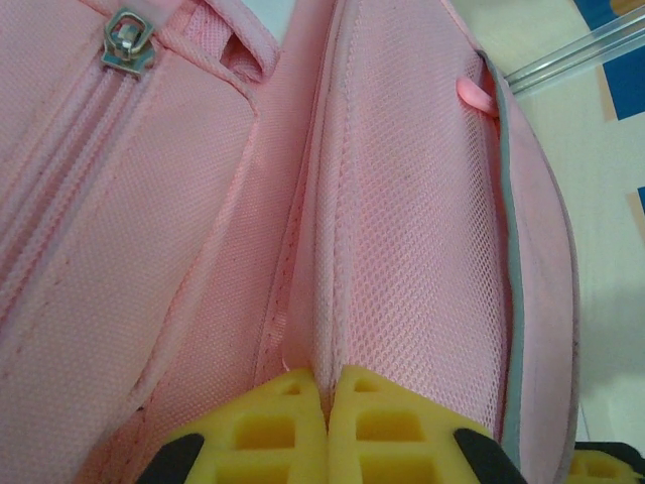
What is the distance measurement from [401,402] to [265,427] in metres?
0.025

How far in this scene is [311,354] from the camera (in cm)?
8.6

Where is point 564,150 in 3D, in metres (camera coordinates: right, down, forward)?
(0.401, -0.150, 0.651)

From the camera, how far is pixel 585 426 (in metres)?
0.606

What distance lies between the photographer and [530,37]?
0.589 m

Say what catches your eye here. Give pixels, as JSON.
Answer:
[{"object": "metal zipper slider", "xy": [126, 40]}]

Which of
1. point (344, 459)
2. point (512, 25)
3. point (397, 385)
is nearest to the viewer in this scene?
point (344, 459)

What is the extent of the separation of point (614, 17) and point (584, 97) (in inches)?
4.41

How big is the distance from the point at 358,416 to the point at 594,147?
72.2 cm

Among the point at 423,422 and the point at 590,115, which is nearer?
the point at 423,422

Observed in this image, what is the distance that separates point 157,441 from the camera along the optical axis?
8.9cm

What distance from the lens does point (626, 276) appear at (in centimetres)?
59.1

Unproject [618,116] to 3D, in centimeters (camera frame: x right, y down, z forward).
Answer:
(45.6, -19.3, 60.5)

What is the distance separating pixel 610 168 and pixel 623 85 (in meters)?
0.128

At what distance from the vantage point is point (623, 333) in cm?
59.1

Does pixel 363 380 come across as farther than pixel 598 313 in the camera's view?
No

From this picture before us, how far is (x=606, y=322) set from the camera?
1.985 ft

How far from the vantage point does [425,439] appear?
6.2 cm
